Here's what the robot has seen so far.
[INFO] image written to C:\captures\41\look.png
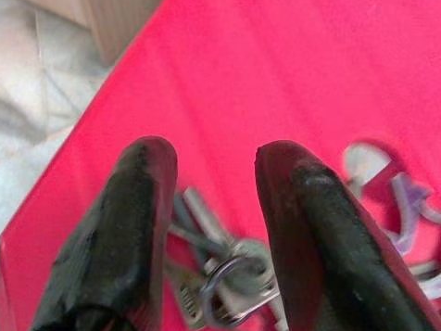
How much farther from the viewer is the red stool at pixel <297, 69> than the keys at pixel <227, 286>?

It's 5.0 cm deeper.

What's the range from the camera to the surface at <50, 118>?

The camera is 64.6 cm from the surface at <50, 118>.

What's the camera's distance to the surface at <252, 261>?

Its depth is about 13.3 cm.

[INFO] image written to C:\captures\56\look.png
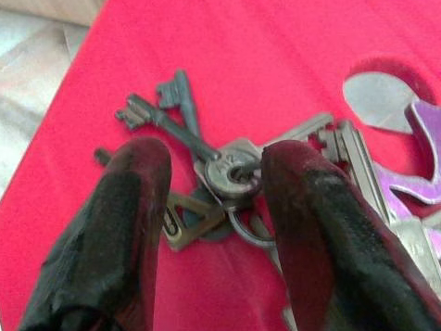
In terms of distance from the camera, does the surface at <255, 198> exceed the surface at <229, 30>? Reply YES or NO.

NO

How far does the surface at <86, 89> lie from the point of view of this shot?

It's roughly 15.7 cm from the lens.

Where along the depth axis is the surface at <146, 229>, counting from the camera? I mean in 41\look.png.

That's 6.2 cm.

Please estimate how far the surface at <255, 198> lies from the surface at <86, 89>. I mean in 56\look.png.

It comes to 8.9 cm.

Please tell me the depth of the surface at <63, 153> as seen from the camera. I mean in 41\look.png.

The depth is 16.1 cm.

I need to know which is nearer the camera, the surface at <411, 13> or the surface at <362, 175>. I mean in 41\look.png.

The surface at <362, 175> is closer to the camera.

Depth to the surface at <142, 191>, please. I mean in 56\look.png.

Roughly 7.1 cm.

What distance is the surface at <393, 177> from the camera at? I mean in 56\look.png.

Roughly 11.3 cm.

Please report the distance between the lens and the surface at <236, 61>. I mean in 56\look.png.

Roughly 14.8 cm.

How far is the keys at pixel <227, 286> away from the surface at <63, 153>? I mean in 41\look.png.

Approximately 9.1 cm.

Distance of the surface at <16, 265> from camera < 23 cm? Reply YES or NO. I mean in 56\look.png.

YES

